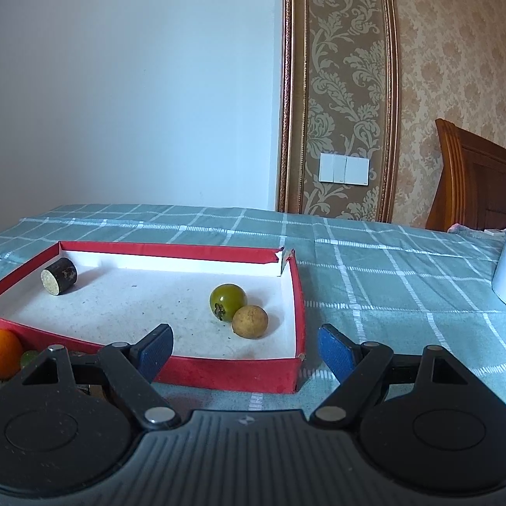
> Could you tell me whether the brown fruit at <249, 322> would fit into a gap 20 millimeters wide?
[A] Yes [B] No
B
> I'd like the distance from the camera to the brown fruit at <249, 322>.
[A] 138 millimeters [B] 237 millimeters
B
